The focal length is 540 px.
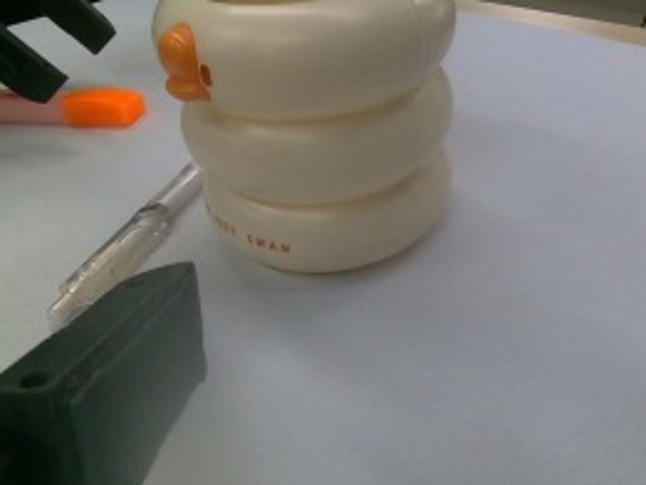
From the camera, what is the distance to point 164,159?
29.8cm

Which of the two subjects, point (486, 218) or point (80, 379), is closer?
point (80, 379)

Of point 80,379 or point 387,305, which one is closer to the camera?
point 80,379

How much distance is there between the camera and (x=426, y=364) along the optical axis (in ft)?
0.56

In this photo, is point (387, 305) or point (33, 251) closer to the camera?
point (387, 305)

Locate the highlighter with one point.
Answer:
(60, 105)

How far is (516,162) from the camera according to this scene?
0.26m

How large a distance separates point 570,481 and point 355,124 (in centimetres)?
12.1

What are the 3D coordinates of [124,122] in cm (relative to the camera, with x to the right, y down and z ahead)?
(-11.4, -7.0, 33.2)

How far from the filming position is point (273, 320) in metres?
0.20

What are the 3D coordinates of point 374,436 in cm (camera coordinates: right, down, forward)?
(1.5, 5.6, 15.4)

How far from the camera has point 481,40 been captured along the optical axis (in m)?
0.38

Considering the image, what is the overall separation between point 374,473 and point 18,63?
0.876 ft

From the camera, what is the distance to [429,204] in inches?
8.07

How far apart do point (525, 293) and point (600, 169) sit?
0.10 meters

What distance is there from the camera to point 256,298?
206mm

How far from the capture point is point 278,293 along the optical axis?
0.678ft

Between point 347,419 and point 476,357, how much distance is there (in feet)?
0.15
